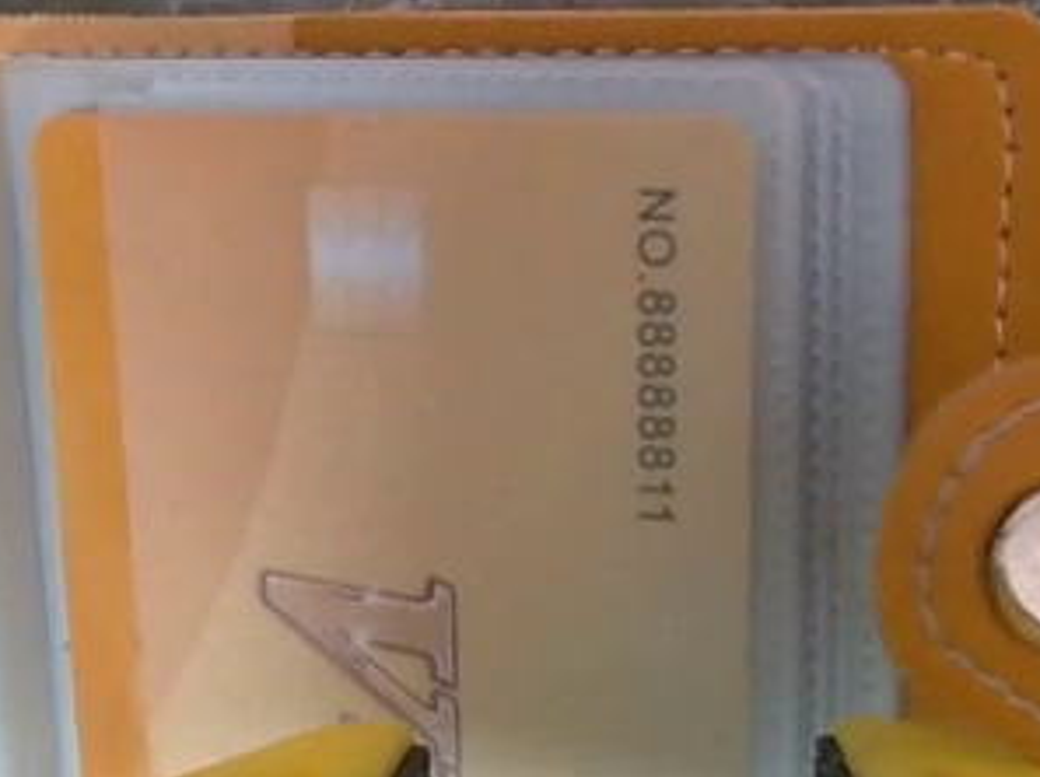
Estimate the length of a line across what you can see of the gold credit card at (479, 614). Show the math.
True size ≈ 5.4 cm
Edges: (71, 614), (747, 614)
Size in pixels = 747 − 71 = 676 px
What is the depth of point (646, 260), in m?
0.10
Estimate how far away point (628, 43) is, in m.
0.10
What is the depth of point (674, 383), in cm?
9.6
